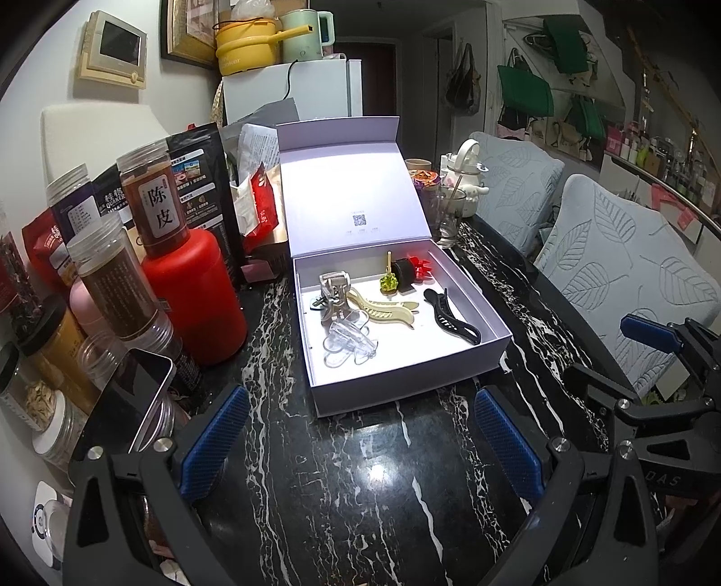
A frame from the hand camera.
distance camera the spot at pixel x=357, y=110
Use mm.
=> 849
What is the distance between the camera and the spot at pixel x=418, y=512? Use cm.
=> 19.1
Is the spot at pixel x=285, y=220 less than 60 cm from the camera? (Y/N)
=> Y
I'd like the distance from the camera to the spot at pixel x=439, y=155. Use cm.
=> 270.9
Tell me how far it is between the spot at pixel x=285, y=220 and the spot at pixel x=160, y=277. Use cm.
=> 22.9
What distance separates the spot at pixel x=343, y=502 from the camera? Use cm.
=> 20.2
